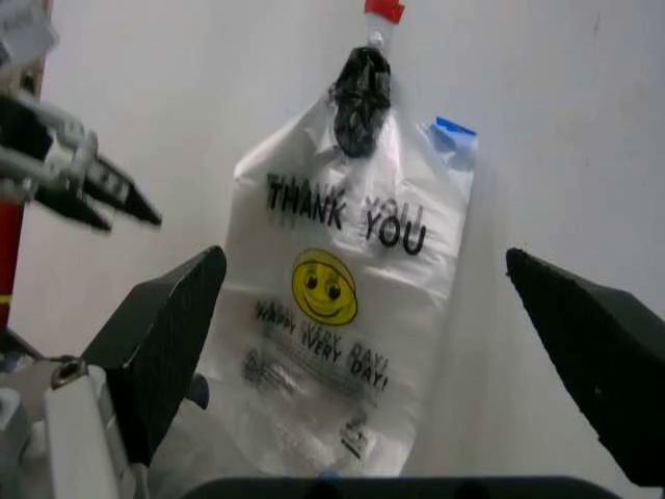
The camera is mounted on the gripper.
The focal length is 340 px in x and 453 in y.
Which is closest to the camera between the bag at [344, 301] and the point at [88, 396]?
Options: the point at [88, 396] | the bag at [344, 301]
Answer:
the point at [88, 396]
am i right that the point at [427, 281] is further from camera than the point at [304, 409]
Options: No | Yes
Answer:
No
Estimate the camera's range to the point at [426, 206].
Options: 39.9 centimetres | 23.5 centimetres
Answer:
39.9 centimetres
How far is the point at [482, 55] from where the picture was taken?
Options: 21.9 centimetres | 84.0 centimetres | 42.9 centimetres | 11.2 centimetres
Answer:
42.9 centimetres
How far from the camera would you say the point at [485, 193] is?
Options: 9.2 centimetres | 19.7 centimetres | 42.2 centimetres | 90.7 centimetres
Answer:
42.2 centimetres
Any idea how far the point at [426, 206] is from the bag at [344, 301]?
Options: 8.6 centimetres | 21.5 centimetres | 13.6 centimetres
Answer:
13.6 centimetres
Depth of the point at [428, 284] from the viewer?
Options: 237.5 centimetres | 38.4 centimetres | 129.4 centimetres | 70.4 centimetres
Answer:
38.4 centimetres
